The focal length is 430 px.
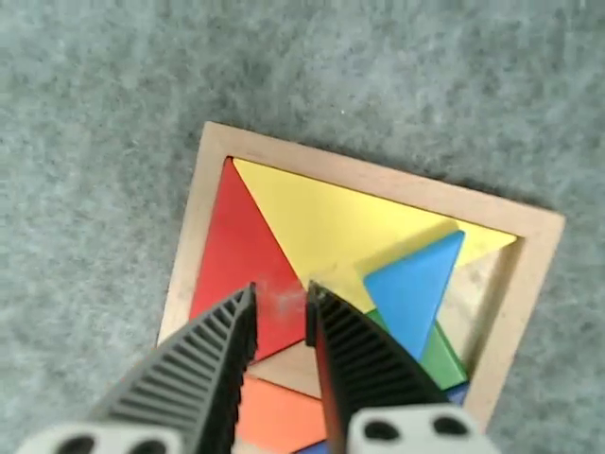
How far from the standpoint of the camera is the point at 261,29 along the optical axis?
0.13m

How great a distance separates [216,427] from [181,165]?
0.300 ft

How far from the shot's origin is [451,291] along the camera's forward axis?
144mm

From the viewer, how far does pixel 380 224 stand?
0.457 ft

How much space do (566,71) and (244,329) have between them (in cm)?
11.7

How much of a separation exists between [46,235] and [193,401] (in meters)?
0.11

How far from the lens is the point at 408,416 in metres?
0.07

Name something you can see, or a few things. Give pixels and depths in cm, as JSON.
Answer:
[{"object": "yellow triangle", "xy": [331, 222], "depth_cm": 14.2}, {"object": "red triangle", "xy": [232, 250], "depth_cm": 15.0}, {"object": "wooden tray", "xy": [544, 256], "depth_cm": 13.4}, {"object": "blue triangle", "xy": [411, 288], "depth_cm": 14.1}]

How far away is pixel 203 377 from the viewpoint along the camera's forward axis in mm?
88

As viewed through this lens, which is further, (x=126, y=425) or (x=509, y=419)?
(x=509, y=419)

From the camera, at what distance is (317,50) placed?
13.3cm

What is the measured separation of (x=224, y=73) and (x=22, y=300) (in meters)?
0.12

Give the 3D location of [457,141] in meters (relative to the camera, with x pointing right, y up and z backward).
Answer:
(0.048, 0.027, -0.132)

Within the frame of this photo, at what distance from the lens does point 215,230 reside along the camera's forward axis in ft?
0.49

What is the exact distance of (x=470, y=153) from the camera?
13.2 cm

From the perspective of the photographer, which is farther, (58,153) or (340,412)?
(58,153)

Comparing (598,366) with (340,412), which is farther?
(598,366)

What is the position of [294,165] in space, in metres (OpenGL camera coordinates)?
(-0.002, 0.021, -0.139)
